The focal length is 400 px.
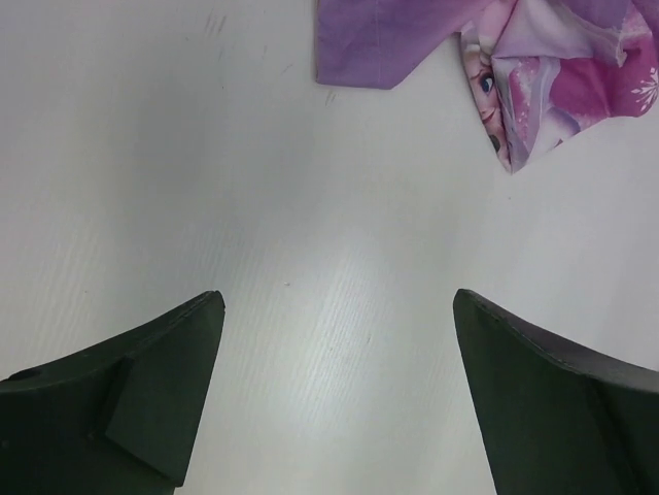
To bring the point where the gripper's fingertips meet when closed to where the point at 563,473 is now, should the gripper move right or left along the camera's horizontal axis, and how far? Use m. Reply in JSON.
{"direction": "right", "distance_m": 0.043}

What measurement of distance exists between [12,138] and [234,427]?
24.5 cm

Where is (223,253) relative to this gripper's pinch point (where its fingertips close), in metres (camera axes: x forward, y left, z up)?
(0.139, 0.080, 0.016)

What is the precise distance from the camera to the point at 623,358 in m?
0.449

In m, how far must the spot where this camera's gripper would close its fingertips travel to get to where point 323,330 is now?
0.179

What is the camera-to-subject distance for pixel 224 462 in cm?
31.0

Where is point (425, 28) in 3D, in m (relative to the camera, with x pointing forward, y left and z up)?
(0.311, -0.071, 0.171)

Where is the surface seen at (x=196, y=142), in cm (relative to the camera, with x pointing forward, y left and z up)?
(27.3, 9.4, 7.2)

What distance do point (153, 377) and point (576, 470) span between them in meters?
0.091

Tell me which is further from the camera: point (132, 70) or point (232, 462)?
point (232, 462)

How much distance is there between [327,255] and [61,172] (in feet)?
0.611

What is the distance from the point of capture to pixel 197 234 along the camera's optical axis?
0.921 ft

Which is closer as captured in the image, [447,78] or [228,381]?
[228,381]

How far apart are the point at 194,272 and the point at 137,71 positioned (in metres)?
0.136

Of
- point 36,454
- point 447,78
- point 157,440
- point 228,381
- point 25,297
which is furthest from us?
point 447,78

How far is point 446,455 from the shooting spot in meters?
0.380

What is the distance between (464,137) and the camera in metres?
0.342

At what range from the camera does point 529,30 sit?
0.344 metres

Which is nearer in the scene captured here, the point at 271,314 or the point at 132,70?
the point at 132,70

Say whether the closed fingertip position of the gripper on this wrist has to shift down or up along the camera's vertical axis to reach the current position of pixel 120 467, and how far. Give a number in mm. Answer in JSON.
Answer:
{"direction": "down", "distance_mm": 26}

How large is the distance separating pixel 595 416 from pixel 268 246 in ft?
0.825

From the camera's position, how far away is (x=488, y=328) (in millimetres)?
115

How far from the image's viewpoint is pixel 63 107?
0.808 ft

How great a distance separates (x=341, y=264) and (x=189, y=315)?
20.7 cm

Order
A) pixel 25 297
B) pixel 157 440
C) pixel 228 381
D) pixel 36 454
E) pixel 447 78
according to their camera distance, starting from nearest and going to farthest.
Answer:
pixel 36 454
pixel 157 440
pixel 25 297
pixel 228 381
pixel 447 78

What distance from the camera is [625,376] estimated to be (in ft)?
0.229

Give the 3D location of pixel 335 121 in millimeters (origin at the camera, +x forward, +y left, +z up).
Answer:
(302, 0, 95)
